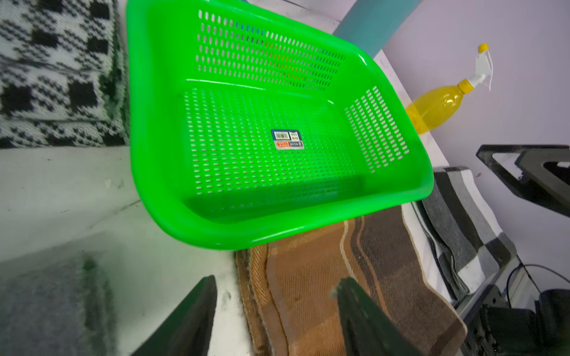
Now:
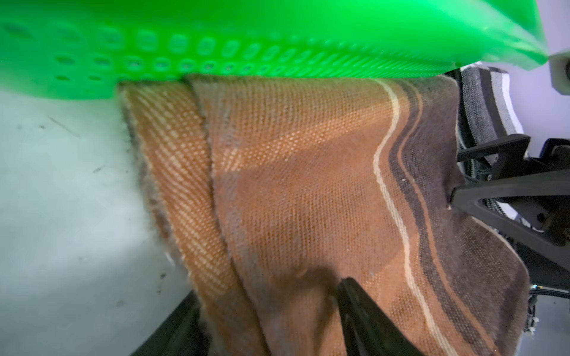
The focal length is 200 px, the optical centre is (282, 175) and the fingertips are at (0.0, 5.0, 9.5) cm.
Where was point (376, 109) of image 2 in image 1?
[334, 225]
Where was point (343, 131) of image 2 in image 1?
[317, 236]
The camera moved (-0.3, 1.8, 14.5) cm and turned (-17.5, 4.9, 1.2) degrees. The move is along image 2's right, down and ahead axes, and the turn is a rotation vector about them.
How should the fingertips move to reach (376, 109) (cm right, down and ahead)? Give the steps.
Match in image 1: (334, 225)
Lens distortion: small, but non-square pixels can throw off triangulation
Estimated depth ≈ 10.4 cm
Right of the camera ≈ 4.9 cm
Down from the camera ≈ -3.2 cm
Offset = (right, down, depth) − fingertips = (4.9, -3.2, 10.4) − (0.0, 5.0, 9.5) = (4.9, -8.2, 0.9) cm
If I closed now, would that point be between the fingertips? no
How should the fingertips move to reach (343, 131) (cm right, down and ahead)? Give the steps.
Match in image 1: (317, 236)
Lens distortion: small, but non-square pixels can throw off triangulation
Estimated depth ≈ 9.8 cm
Right of the camera = (x − centre x) × depth / focal length = (343 − 282) × 9.8 / 200 = 3.0 cm
Down from the camera = (y − centre y) × depth / focal length = (131 − 175) × 9.8 / 200 = -2.2 cm
Offset = (right, down, depth) − fingertips = (3.0, -2.2, 9.8) − (0.0, 5.0, 9.5) = (3.0, -7.2, 0.3) cm
If I closed now, would that point be between the fingertips? no
